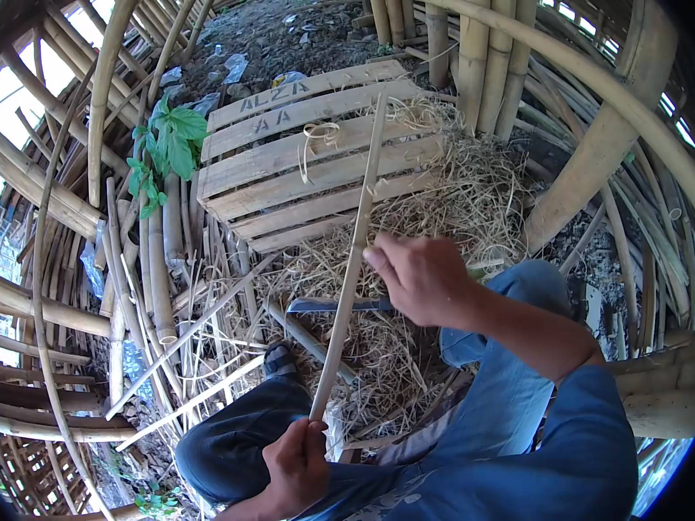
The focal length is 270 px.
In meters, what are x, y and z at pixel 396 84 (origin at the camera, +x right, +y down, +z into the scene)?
(0.136, -0.456, 0.580)

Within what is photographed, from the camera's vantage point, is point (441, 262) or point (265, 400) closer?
point (441, 262)

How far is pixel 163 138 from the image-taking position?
844 mm

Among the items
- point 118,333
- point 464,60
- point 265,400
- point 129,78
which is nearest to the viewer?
point 265,400

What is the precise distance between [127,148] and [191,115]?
111.1 centimetres

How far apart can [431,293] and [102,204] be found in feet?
5.576

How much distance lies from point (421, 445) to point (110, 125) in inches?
91.01

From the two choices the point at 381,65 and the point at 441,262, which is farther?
the point at 381,65

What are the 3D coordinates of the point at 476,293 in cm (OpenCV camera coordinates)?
(13.3, 3.4, 25.0)

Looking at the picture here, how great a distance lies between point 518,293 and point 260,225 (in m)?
0.642

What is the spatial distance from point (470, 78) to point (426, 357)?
0.843 m

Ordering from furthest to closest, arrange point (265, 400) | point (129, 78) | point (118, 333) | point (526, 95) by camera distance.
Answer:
point (129, 78), point (526, 95), point (118, 333), point (265, 400)

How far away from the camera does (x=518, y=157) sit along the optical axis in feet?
2.765

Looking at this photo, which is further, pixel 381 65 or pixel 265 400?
pixel 381 65

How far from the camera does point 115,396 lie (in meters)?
0.767

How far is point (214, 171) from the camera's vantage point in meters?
0.555

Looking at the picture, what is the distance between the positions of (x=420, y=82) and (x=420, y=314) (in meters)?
1.317

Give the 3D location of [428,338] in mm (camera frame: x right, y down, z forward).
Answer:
(232, 224, 715)

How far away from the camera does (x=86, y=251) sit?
2.644 ft

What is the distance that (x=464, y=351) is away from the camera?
54.2cm

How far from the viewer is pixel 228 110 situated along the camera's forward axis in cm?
63.1

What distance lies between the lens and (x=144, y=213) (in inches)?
34.94

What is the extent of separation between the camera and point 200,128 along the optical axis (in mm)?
831
